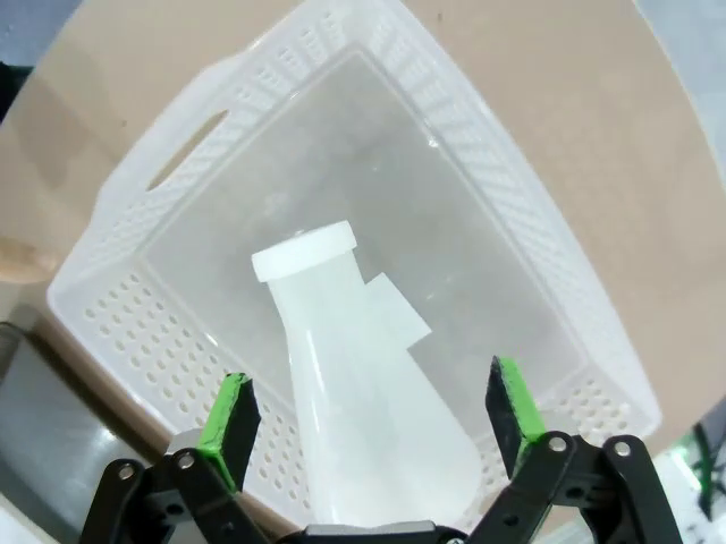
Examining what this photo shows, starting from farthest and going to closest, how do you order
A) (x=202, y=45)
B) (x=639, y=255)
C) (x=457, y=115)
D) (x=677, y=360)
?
(x=677, y=360) → (x=639, y=255) → (x=202, y=45) → (x=457, y=115)

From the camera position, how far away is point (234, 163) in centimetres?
21.7

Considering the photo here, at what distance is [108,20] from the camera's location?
183 millimetres

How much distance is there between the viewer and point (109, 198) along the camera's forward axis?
146 mm

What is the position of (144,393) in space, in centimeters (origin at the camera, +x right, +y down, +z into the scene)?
(-11.3, 5.8, 18.6)

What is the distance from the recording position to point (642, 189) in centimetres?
22.4

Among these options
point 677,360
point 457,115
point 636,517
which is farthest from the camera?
point 677,360

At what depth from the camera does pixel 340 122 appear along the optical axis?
21.2cm

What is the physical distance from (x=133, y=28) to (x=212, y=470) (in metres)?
0.245

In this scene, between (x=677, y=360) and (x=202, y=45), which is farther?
(x=677, y=360)

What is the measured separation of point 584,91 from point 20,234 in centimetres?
39.4

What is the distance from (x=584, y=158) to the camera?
0.716ft

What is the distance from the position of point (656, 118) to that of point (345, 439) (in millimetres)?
279

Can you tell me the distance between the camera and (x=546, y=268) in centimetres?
21.7

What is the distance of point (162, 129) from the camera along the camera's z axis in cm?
14.0

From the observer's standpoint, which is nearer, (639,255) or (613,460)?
(613,460)

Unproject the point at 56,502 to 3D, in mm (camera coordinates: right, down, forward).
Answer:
(-348, 251, 320)

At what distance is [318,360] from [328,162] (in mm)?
106

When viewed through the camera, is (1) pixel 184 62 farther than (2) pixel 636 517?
Yes

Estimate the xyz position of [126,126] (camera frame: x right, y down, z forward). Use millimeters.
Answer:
(-143, -94, 208)

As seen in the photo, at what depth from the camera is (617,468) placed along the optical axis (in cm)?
7.4

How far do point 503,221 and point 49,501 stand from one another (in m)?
0.536

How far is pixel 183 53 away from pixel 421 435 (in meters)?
0.255
